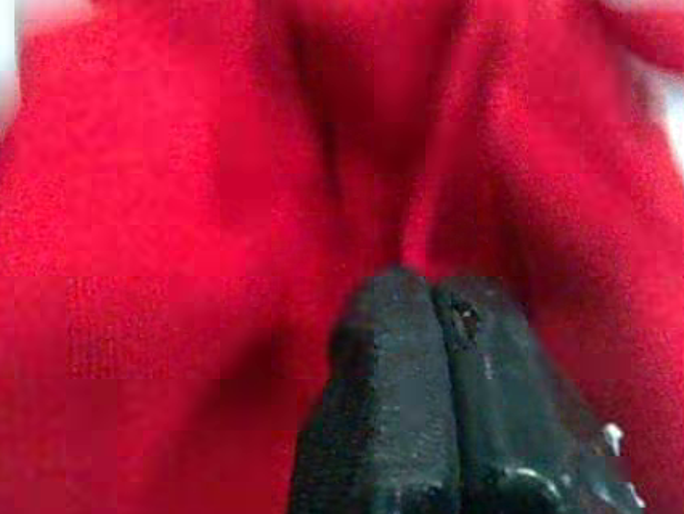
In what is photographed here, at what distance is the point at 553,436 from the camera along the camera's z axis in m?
0.061

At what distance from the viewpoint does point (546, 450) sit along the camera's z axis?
59 millimetres

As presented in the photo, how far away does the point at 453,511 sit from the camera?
0.186ft

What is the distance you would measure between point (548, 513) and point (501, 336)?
20mm

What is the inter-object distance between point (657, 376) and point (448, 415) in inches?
1.50

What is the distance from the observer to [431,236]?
0.111m

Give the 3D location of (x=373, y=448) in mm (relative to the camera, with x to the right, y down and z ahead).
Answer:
(3, 17, 58)

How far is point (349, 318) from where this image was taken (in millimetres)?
75

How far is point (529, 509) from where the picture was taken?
0.057 metres

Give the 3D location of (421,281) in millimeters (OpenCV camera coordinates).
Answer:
(10, 3, 81)

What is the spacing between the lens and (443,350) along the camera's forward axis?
7.0cm

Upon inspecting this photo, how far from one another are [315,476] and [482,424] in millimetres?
17

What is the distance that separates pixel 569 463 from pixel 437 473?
0.042ft

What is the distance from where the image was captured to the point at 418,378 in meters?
0.066

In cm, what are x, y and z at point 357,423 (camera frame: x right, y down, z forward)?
(0.1, 1.6, 6.2)

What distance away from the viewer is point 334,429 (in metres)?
0.064
